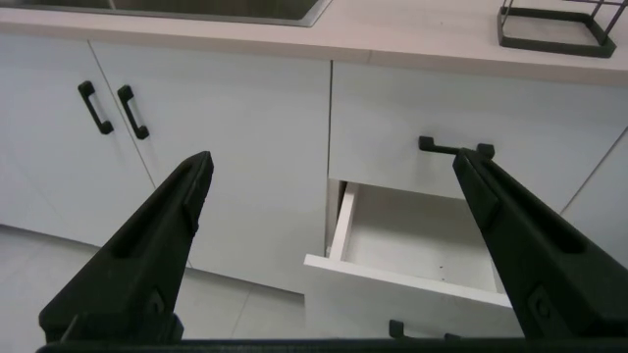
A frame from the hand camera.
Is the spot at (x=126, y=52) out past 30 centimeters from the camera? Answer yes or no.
Yes

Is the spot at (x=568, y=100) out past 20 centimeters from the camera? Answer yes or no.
Yes

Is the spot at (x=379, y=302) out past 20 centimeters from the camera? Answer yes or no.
Yes

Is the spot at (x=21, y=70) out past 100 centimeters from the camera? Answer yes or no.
No

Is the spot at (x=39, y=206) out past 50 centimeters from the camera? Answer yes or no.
Yes

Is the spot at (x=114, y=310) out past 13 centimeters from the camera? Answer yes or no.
No

